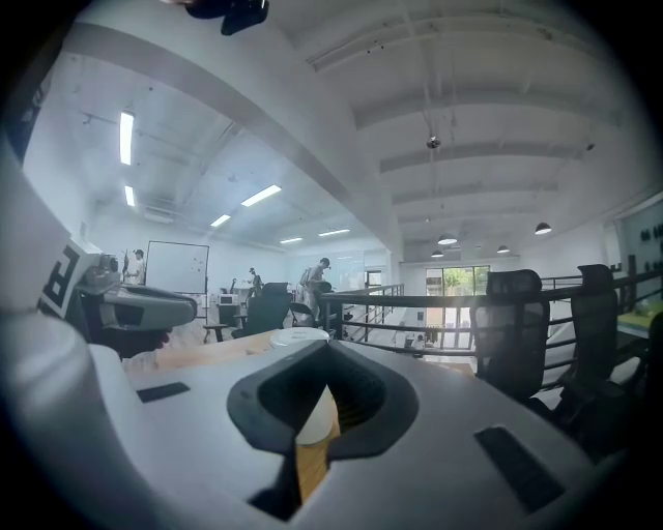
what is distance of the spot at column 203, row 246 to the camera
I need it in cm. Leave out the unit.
242.8
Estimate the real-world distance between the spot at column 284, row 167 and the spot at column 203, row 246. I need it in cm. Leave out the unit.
230.4
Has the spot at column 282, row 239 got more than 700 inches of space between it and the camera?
No.
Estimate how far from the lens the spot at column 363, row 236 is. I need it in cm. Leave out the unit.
536.2
